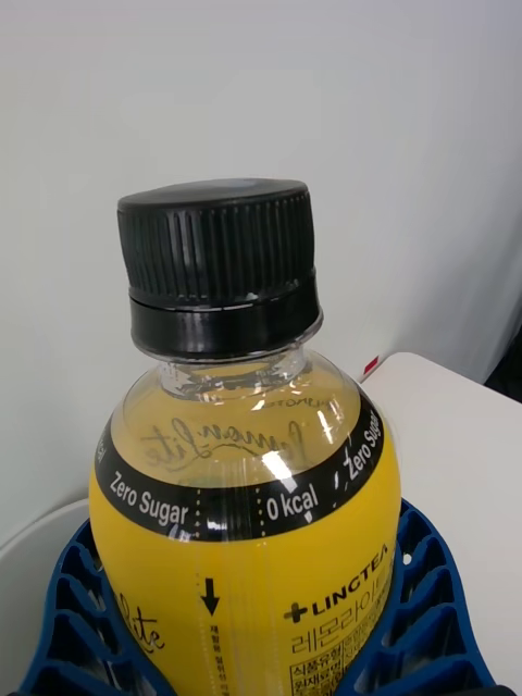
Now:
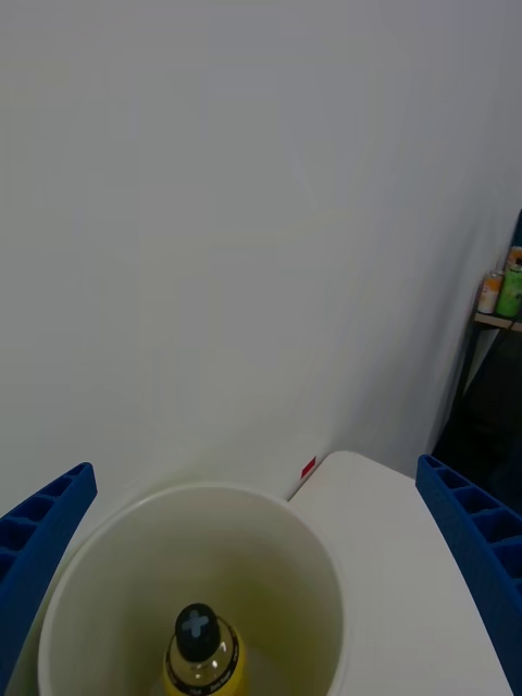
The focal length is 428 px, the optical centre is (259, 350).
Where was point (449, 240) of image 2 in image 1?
out of view
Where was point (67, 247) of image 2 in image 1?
[171, 179]
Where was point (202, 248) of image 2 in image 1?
[276, 171]
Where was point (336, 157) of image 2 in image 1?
[406, 65]
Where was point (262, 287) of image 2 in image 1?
[328, 204]
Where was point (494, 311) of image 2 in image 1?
out of view
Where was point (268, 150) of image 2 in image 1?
[337, 69]
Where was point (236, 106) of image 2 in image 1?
[309, 29]
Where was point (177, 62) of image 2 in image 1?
out of view
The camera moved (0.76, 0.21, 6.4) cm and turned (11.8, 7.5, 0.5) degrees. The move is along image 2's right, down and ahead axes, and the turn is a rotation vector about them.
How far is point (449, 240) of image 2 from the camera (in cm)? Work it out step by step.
In image 1: out of view, so can't triangulate
Depth by eye ≈ 82.6 cm
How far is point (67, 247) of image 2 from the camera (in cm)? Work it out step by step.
In image 1: (171, 179)
Lens distortion: small
Without the rotation = (171, 179) rotated by (-11.8, -7.5, -0.5) degrees = (116, 272)
Parallax in x = 116 - 67 = 49 px
Pixels from centre = 116 - 259 = -143 px
Depth = (focal length × move right - pixels from centre × move ahead) / parallax = (428 × 0.76 - (-143) × 6.4) / 49 = (325.28 - (-915.2)) / 49 = 1240.48 / 49 = 25.3 cm
